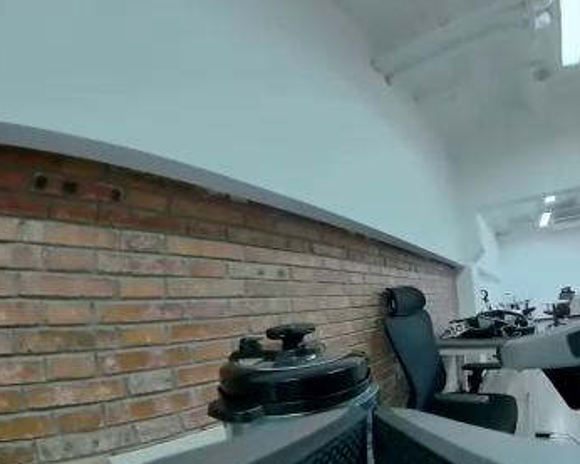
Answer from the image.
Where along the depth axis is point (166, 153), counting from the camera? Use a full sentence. The distance from the camera to point (166, 153) is 62.0 centimetres.
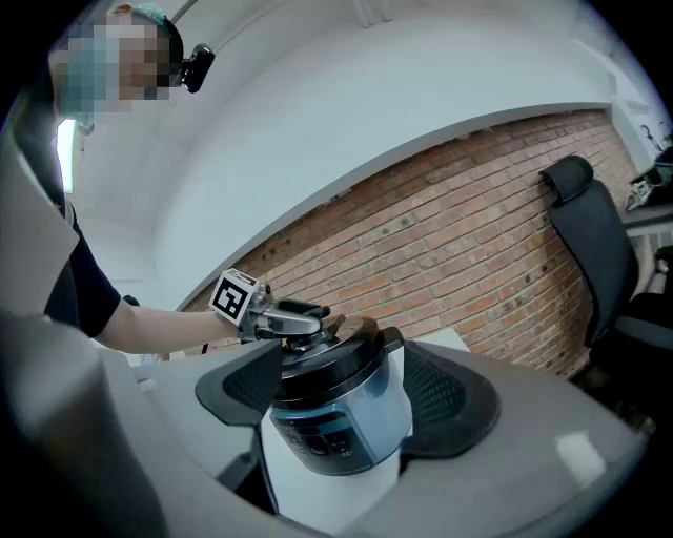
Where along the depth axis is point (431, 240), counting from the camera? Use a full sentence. The distance from the camera to point (431, 240) is 54.9 centimetres.
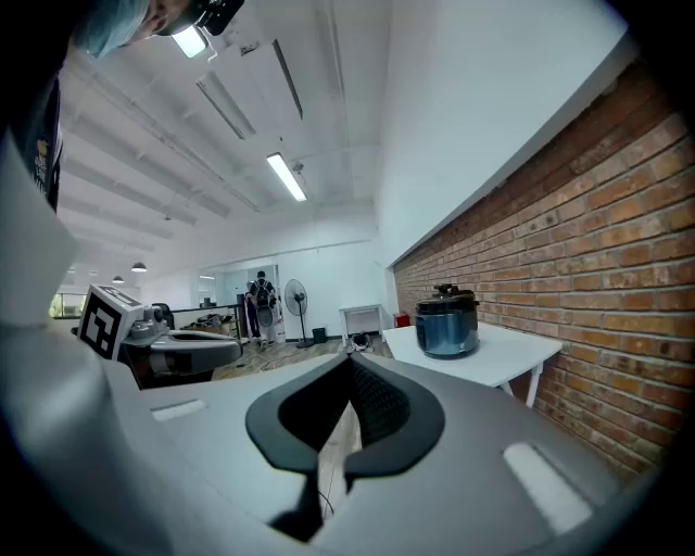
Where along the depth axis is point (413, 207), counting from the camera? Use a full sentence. The distance from the camera to point (413, 207) is 141.1 centimetres.
